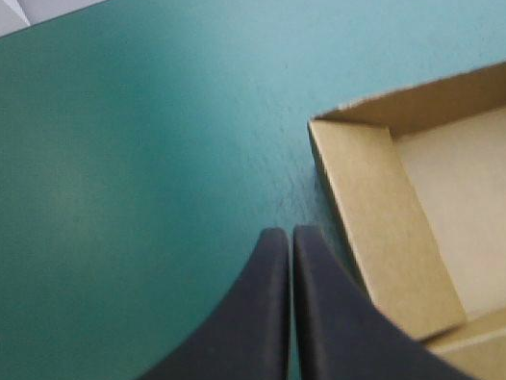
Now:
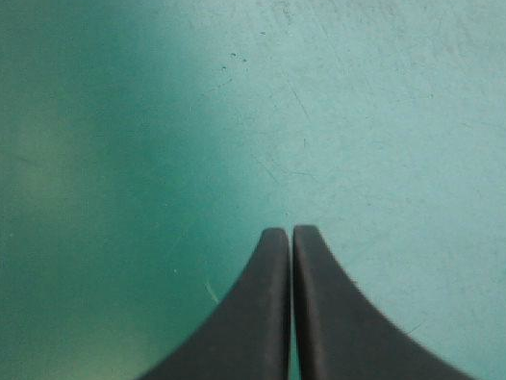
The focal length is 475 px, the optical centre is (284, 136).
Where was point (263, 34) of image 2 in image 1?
hidden
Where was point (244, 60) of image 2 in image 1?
hidden
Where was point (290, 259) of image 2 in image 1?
on the gripper
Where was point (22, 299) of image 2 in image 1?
out of view
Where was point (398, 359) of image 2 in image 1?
on the gripper
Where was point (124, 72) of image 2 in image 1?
hidden
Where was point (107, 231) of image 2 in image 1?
out of view
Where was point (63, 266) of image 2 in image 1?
out of view
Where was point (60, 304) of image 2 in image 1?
out of view
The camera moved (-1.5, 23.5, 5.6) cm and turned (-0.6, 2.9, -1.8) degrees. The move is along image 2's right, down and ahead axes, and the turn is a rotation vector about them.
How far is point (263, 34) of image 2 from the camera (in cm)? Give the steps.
In image 1: hidden, so can't triangulate
Depth by eye ~ 34.4 cm
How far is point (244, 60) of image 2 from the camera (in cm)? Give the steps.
In image 1: hidden, so can't triangulate
Depth by eye ~ 33.7 cm
